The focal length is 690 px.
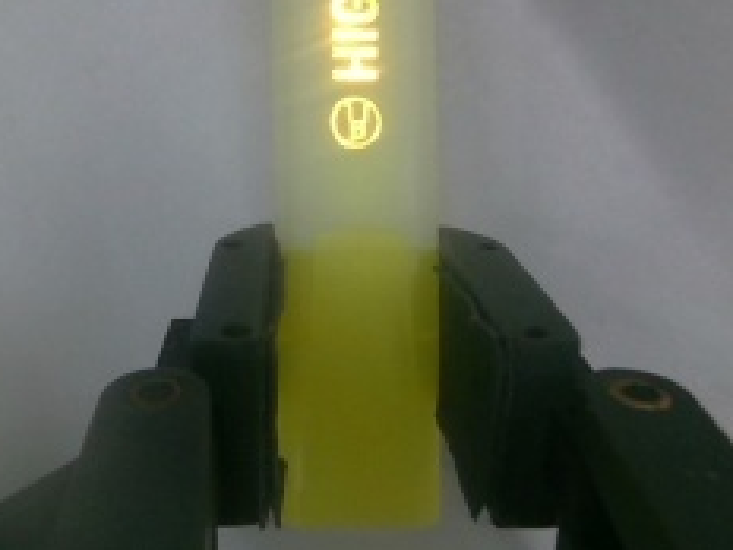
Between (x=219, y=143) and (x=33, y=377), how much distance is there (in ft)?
0.191

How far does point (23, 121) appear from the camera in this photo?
13.4cm

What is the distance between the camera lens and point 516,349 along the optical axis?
0.229ft

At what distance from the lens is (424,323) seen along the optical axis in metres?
0.082

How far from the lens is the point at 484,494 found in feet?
0.249

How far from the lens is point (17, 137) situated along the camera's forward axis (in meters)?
0.134

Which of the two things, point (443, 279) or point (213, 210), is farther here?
point (213, 210)

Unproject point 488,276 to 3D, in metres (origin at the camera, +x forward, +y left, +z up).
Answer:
(0.083, -0.014, 0.000)

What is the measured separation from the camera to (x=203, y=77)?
0.134m

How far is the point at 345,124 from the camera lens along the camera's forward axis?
0.264 feet

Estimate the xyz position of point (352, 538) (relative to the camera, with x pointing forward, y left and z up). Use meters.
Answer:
(0.123, 0.003, -0.046)

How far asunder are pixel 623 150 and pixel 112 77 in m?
0.101

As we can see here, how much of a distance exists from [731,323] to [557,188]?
0.037 metres

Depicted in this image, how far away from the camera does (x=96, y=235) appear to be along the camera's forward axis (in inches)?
5.16

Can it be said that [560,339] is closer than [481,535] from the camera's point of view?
Yes

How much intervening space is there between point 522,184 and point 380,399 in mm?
65

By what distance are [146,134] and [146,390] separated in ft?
0.264

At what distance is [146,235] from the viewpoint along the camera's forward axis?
0.131 metres

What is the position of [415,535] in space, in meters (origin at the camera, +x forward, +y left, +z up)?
(0.123, -0.008, -0.045)

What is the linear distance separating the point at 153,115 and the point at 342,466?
86 millimetres

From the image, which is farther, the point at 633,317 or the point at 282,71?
the point at 633,317
